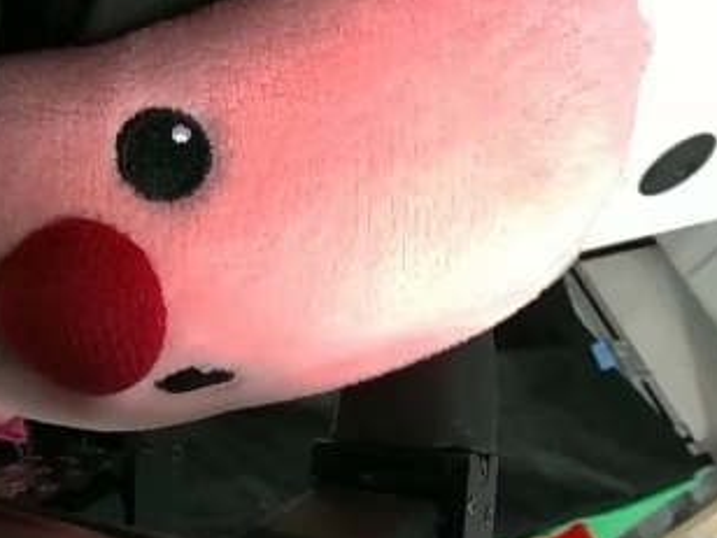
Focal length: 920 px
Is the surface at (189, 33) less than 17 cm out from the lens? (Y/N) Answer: Y
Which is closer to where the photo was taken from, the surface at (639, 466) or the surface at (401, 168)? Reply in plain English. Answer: Of the surface at (639, 466) and the surface at (401, 168), the one in front from the camera's view is the surface at (401, 168).
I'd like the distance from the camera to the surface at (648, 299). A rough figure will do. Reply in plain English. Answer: In this image, the depth of the surface at (648, 299) is roughly 227 cm.
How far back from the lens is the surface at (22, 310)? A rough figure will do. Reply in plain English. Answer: In this image, the depth of the surface at (22, 310) is roughly 8 cm.
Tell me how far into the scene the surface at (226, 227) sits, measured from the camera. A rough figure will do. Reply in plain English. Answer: The surface at (226, 227) has a depth from the camera of 8 cm.
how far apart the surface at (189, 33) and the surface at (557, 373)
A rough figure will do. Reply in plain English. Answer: A string stretched from the surface at (189, 33) to the surface at (557, 373) would measure 102 cm.
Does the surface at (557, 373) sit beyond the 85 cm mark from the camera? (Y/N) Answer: Y
